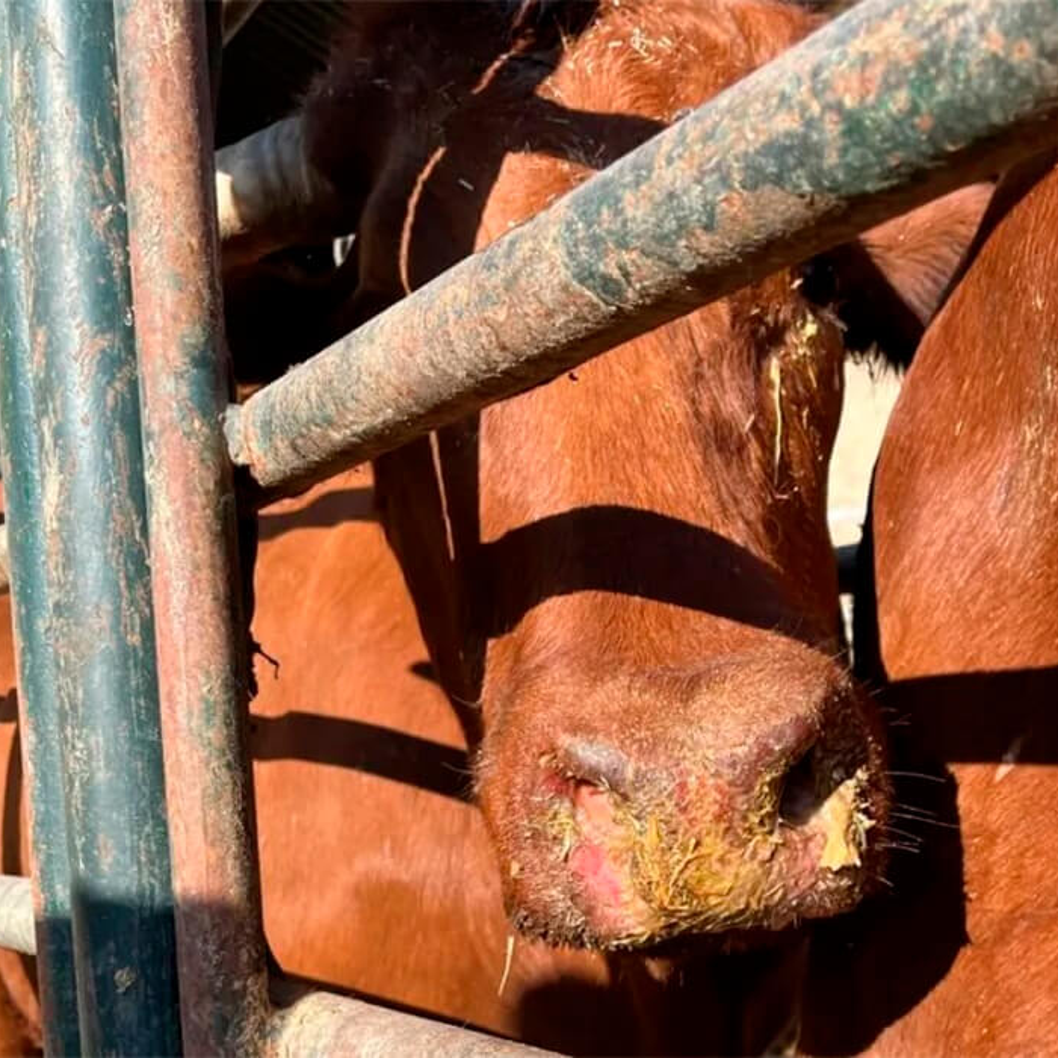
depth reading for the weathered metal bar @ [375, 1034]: 1.35 m
